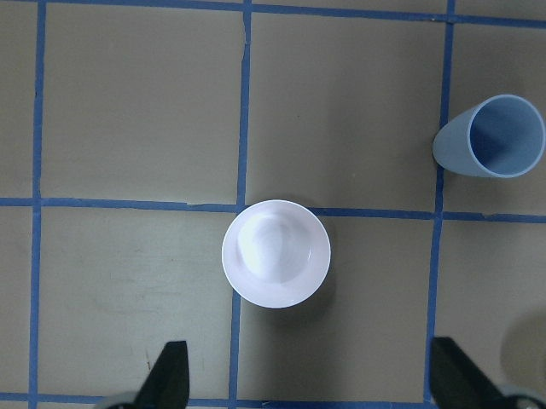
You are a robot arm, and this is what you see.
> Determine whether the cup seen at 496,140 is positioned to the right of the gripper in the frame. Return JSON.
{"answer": true}
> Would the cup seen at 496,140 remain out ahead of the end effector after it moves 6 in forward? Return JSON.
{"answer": true}
